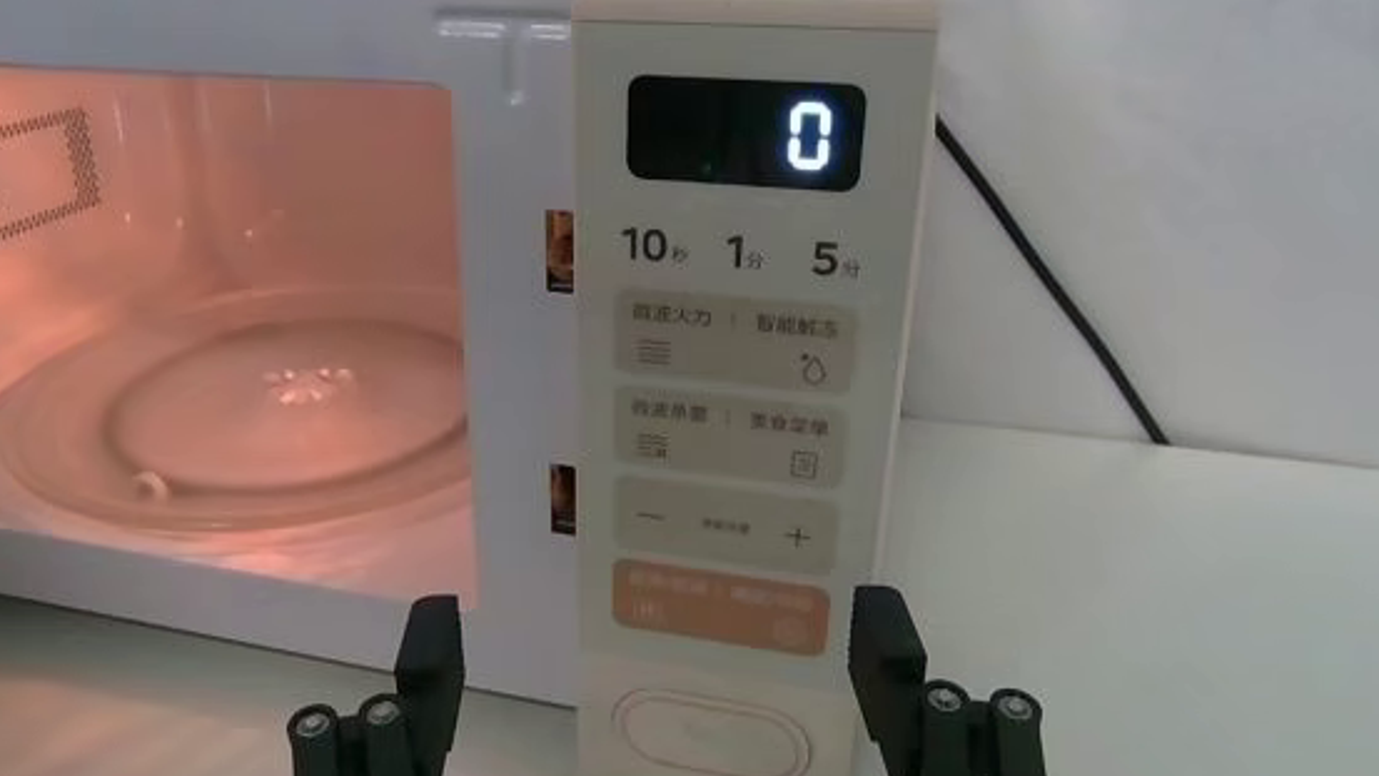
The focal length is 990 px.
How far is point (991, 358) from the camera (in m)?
0.539
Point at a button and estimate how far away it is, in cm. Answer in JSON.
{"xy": [709, 734], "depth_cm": 28.4}
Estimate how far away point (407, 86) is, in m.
0.238
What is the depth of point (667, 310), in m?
0.240
